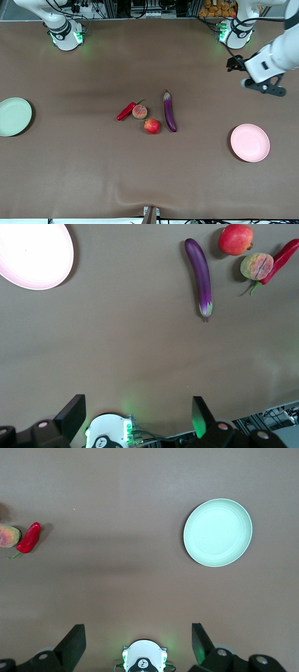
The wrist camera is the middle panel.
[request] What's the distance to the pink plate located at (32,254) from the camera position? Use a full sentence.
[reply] From the lens, the pink plate located at (32,254) is about 17.3 inches away.
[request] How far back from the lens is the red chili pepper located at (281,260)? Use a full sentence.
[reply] Relative to the camera, the red chili pepper located at (281,260) sits at a depth of 19.6 inches.
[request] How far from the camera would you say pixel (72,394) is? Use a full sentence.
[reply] The depth at pixel (72,394) is 25.4 inches.
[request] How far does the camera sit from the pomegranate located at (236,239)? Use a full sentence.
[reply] In this image, the depth of the pomegranate located at (236,239) is roughly 17.3 inches.
